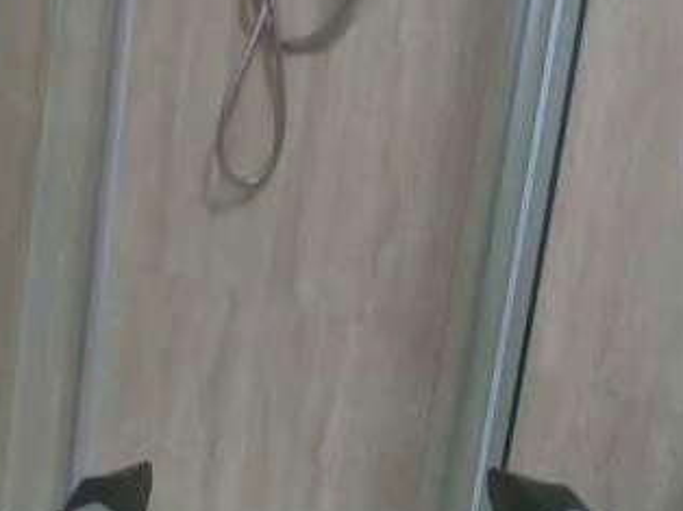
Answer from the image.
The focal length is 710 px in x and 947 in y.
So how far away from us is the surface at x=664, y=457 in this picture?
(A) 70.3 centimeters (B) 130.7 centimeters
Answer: B
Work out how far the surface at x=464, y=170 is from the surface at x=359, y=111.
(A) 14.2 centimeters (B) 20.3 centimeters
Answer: B
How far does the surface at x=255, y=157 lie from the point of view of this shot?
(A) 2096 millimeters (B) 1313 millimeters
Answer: B
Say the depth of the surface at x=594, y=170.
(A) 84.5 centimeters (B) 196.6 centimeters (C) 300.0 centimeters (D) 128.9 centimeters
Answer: D
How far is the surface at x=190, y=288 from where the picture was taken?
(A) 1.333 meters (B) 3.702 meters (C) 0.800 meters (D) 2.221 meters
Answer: A
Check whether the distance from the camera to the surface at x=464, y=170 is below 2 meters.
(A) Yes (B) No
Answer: A
